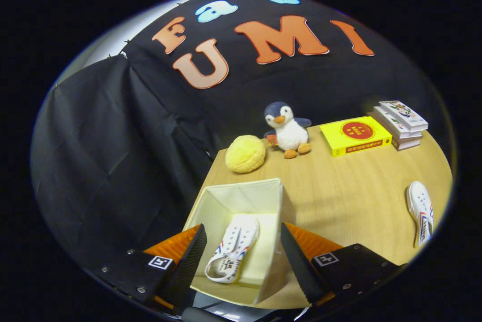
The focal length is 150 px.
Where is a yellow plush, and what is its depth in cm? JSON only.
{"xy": [245, 154], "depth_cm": 51.3}
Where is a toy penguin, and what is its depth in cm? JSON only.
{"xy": [288, 125], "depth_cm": 47.6}
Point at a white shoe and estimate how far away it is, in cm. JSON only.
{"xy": [241, 233], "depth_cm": 33.0}
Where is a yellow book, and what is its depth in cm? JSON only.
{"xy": [356, 134], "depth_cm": 40.1}
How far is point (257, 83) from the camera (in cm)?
60.4
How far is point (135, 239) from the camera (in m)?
0.567
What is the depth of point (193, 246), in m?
0.100
